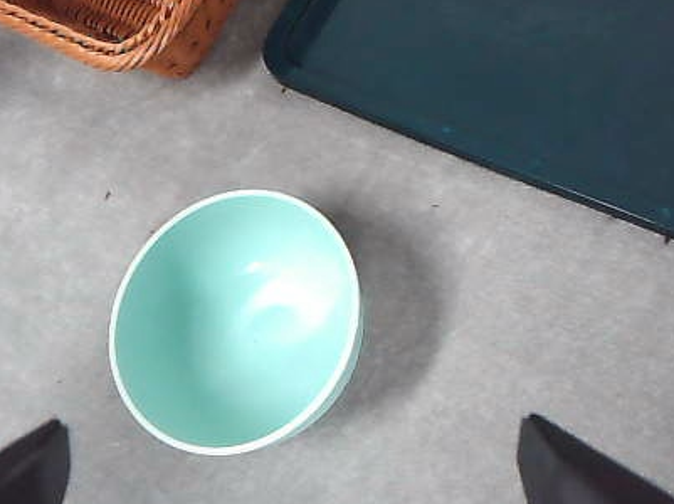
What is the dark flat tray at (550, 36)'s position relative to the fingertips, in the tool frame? Right by 128 millimetres; up by 39 millimetres; forward by 290 millimetres.
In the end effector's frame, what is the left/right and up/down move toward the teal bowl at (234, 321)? Left by 31 millimetres; down by 98 millimetres.
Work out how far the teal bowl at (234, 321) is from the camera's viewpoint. 388 millimetres.
